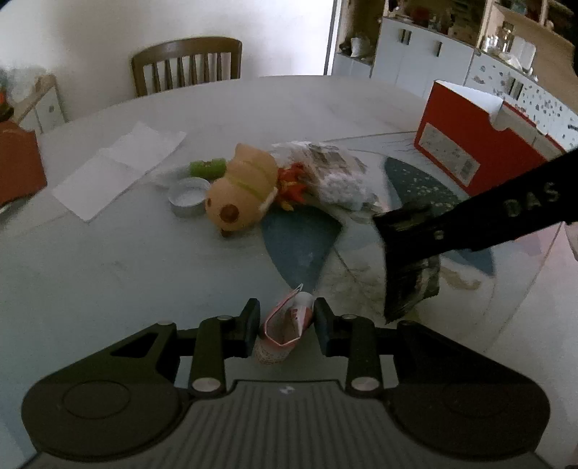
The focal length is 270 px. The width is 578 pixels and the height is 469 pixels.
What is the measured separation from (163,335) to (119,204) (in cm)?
20.1

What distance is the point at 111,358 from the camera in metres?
0.062

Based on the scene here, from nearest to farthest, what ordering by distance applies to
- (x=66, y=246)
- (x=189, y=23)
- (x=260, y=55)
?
(x=66, y=246) → (x=189, y=23) → (x=260, y=55)

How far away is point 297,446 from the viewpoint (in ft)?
0.132

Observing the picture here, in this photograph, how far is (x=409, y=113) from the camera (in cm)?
45.7

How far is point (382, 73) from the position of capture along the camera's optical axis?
2.158m

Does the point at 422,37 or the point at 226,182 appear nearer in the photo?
the point at 226,182

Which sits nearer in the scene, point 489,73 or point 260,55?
point 260,55

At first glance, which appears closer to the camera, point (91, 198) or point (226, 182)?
point (226, 182)

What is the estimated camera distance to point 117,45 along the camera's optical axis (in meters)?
0.692

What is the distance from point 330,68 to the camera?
274.6cm

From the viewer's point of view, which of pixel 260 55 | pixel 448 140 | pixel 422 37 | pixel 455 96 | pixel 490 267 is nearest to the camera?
pixel 490 267

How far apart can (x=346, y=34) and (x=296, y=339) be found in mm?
3387

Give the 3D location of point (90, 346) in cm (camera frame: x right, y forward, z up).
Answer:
(-13.8, 14.0, -7.5)

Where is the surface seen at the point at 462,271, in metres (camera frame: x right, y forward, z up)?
(0.162, 0.210, -0.030)

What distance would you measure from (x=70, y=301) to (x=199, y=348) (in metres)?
0.164

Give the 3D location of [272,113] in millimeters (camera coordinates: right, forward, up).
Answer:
(-21, 374, 189)

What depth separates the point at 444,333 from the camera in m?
0.170

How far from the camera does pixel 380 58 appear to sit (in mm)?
2079

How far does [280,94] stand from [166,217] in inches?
13.11

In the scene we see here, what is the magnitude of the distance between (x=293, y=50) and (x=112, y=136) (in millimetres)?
1131

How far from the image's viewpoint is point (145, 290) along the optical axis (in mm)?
175

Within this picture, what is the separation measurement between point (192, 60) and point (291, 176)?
3.433ft
